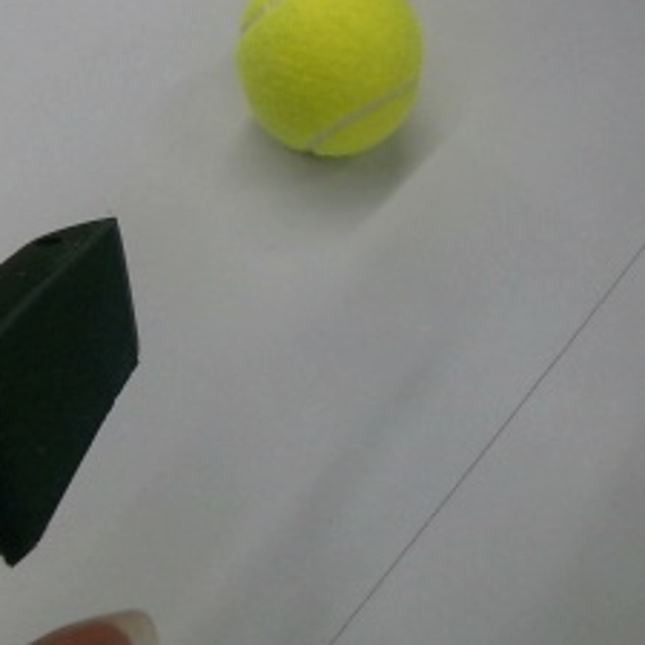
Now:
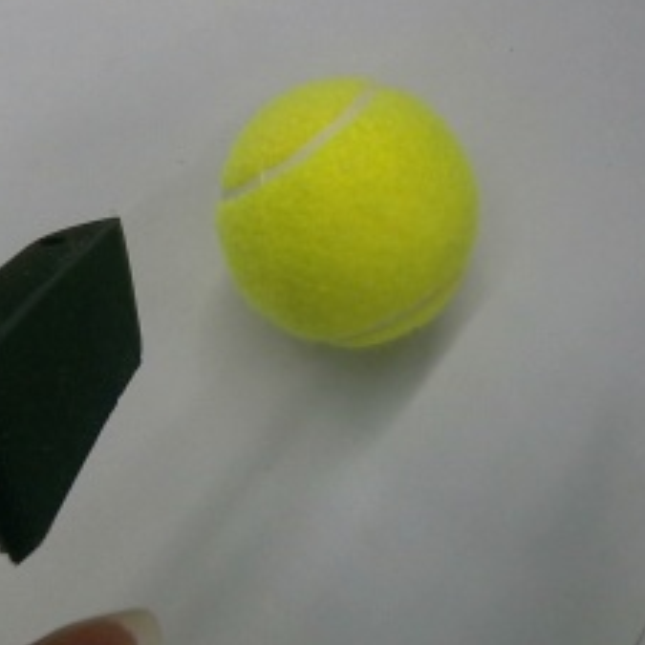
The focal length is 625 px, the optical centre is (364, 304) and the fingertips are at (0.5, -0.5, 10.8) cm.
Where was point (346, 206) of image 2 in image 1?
[322, 18]
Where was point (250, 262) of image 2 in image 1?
[258, 68]
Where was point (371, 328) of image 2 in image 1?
[343, 119]
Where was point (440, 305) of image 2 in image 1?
[397, 115]
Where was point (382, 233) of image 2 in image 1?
[347, 37]
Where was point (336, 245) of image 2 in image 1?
[316, 45]
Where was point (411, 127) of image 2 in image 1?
out of view
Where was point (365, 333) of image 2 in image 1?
[340, 126]
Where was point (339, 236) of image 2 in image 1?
[318, 39]
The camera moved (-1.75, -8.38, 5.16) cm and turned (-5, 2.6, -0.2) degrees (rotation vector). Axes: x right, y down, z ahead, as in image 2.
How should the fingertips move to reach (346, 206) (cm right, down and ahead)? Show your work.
Match in image 1: (322, 18)
Lens distortion: small
Without the rotation = (322, 18) rotated by (5, -2.6, 0.2) degrees = (292, -52)
Disparity in y = -52 − 206 = -258 px
Pixels from centre = -52 − 304 = -356 px
Depth = (focal length × move down − pixels from centre × move ahead) ÷ disparity = (625 × (-8.38) − (-356) × 5.16) ÷ (-258) = (-5237.5 − (-1836.96)) ÷ (-258) = -3400.54 ÷ (-258) = 13.2 cm
Right of the camera = (x − centre x) × depth ÷ focal length = (346 − 364) × 13.2 ÷ 625 = -0.4 cm
Down from the camera = (y − centre y) × depth ÷ focal length = (206 − 304) × 13.2 ÷ 625 = -2.1 cm
From the fingertips = (right, down, depth) − fingertips = (-0.4, -2.1, 13.2) − (0.5, -0.5, 10.8) = (-0.9, -1.6, 2.4) cm
If I closed now, would that point be between the fingertips? no
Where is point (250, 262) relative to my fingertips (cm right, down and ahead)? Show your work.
Match in image 1: (258, 68)
Lens distortion: small
Without the rotation = (258, 68) rotated by (5, -2.6, 0.2) degrees = (225, 0)
Disparity in y = 0 − 262 = -262 px
Pixels from centre = 0 − 304 = -304 px
Depth = (focal length × move down − pixels from centre × move ahead) ÷ disparity = (625 × (-8.38) − (-304) × 5.16) ÷ (-262) = (-5237.5 − (-1568.64)) ÷ (-262) = -3668.86 ÷ (-262) = 14.0 cm
Right of the camera = (x − centre x) × depth ÷ focal length = (250 − 364) × 14.0 ÷ 625 = -2.6 cm
Down from the camera = (y − centre y) × depth ÷ focal length = (262 − 304) × 14.0 ÷ 625 = -0.9 cm
From the fingertips = (right, down, depth) − fingertips = (-2.6, -0.9, 14.0) − (0.5, -0.5, 10.8) = (-3.1, -0.4, 3.2) cm
If I closed now, would that point be between the fingertips? no
